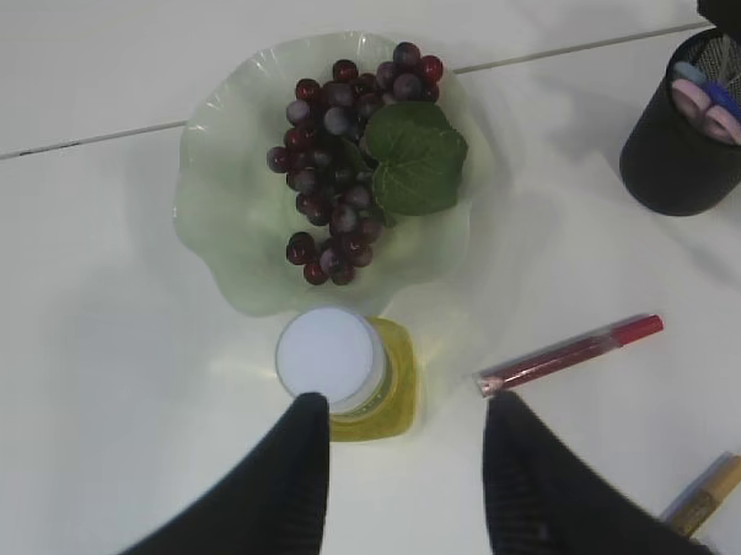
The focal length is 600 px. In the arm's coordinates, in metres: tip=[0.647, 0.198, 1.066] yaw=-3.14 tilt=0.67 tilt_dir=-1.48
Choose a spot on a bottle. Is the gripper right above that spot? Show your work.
Bottle: at (333, 356)
Going straight down, the gripper lands at: (428, 451)
Gap right in the image ≈ -0.032 m
Gap up in the image ≈ 0.032 m
Image right, in the arm's axes = (cos(yaw), sin(yaw)) = (cos(-3.14), sin(-3.14)) = (-1.000, -0.002)
Image up, in the arm's axes = (-sin(yaw), cos(yaw)) = (0.002, -1.000)
Move = gap right · image right + gap up · image up = -0.032 · (-1.000, -0.002) + 0.032 · (0.002, -1.000) = (0.032, -0.032) m
Goal = tip + move = (0.647, 0.198) + (0.032, -0.032) = (0.679, 0.166) m
Distance to move = √(0.032² + (-0.032)²) = 0.045 m
Lined up (within 0.02 m)? 0.045 ≥ 0.02, so no
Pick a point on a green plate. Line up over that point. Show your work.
Green plate: at (223, 235)
Going straight down, the gripper lands at: (428, 451)
Gap right in the image ≈ -0.144 m
Gap up in the image ≈ 0.145 m
Image right, in the arm's axes = (cos(yaw), sin(yaw)) = (cos(-3.14), sin(-3.14)) = (-1.000, -0.002)
Image up, in the arm's axes = (-sin(yaw), cos(yaw)) = (0.002, -1.000)
Move = gap right · image right + gap up · image up = -0.144 · (-1.000, -0.002) + 0.145 · (0.002, -1.000) = (0.144, -0.145) m
Goal = tip + move = (0.647, 0.198) + (0.144, -0.145) = (0.791, 0.053) m
Distance to move = √(0.144² + (-0.145)²) = 0.204 m
Already lined up (within 0.02 m)? 0.204 ≥ 0.02, so no
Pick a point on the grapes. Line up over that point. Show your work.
Grapes: at (338, 184)
Going straight down, the gripper lands at: (428, 451)
Gap right in the image ≈ -0.061 m
Gap up in the image ≈ 0.179 m
Image right, in the arm's axes = (cos(yaw), sin(yaw)) = (cos(-3.14), sin(-3.14)) = (-1.000, -0.002)
Image up, in the arm's axes = (-sin(yaw), cos(yaw)) = (0.002, -1.000)
Move = gap right · image right + gap up · image up = -0.061 · (-1.000, -0.002) + 0.179 · (0.002, -1.000) = (0.061, -0.179) m
Goal = tip + move = (0.647, 0.198) + (0.061, -0.179) = (0.708, 0.019) m
Distance to move = √(0.061² + (-0.179)²) = 0.189 m
Already lined up (within 0.02 m)? 0.189 ≥ 0.02, so no
